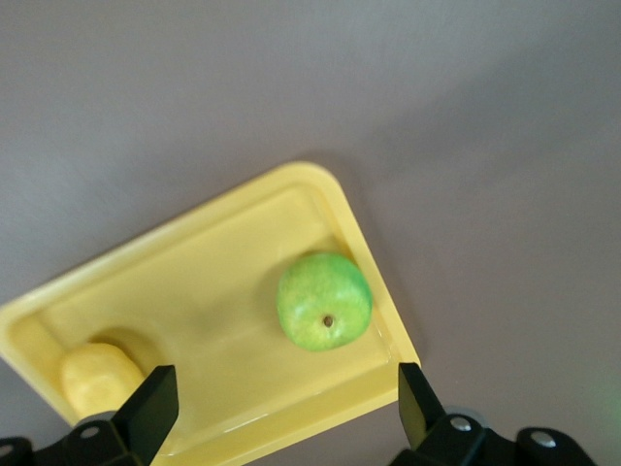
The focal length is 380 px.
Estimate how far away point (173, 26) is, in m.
0.28
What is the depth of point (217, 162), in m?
0.32
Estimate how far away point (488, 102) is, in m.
0.32
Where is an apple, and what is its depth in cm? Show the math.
Location: (324, 302)
Edges: (278, 316), (369, 285)
Size in the image = √((369 - 278)² + (316 - 285)²) = 96 px
True size ≈ 8.1 cm
Depth = focal length × true size / size in the image = 380 × 8.1 / 96 = 32.1 cm
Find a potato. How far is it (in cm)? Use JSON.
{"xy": [97, 378], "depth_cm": 32.4}
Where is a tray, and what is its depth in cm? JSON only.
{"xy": [194, 282], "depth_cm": 34.9}
